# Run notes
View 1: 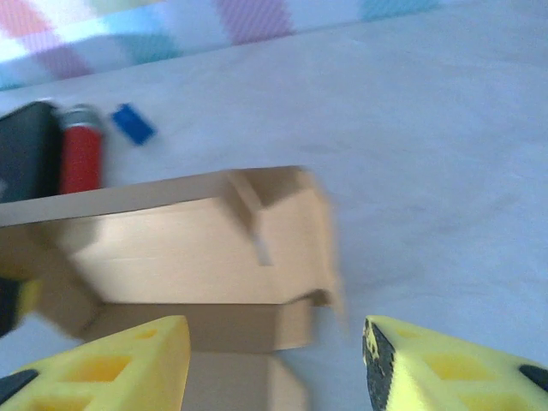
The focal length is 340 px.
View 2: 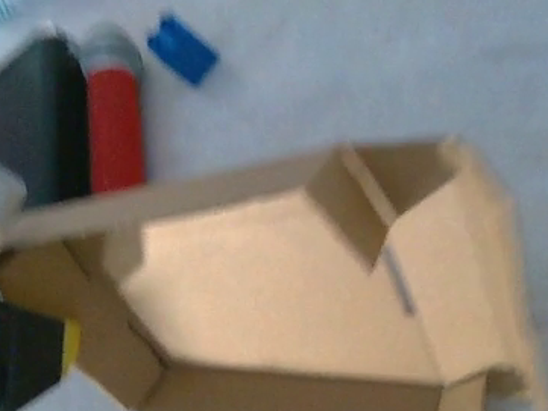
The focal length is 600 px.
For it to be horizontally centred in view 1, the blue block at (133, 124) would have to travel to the right.
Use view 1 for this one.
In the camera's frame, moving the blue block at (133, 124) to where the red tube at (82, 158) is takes 0.060 m left, 0.043 m down and 0.007 m back.
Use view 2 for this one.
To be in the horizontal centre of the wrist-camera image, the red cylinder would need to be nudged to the right.
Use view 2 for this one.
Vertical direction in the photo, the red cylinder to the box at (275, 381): down.
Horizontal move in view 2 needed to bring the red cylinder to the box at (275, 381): right.
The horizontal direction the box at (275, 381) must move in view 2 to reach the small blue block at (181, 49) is left.
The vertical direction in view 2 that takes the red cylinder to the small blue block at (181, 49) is up.
